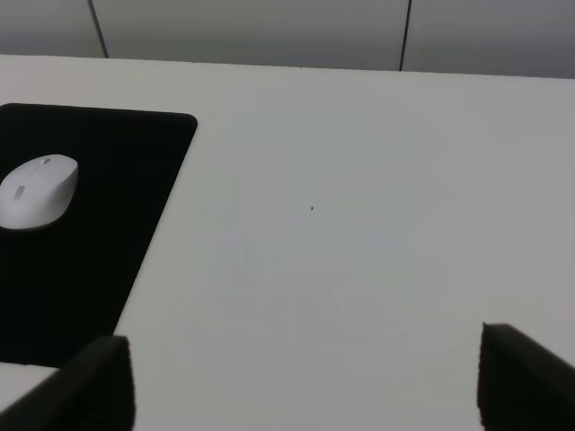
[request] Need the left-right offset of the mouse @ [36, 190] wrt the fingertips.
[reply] Left by 22.0 cm
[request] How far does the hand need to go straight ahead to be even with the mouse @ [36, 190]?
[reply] Approx. 37.7 cm
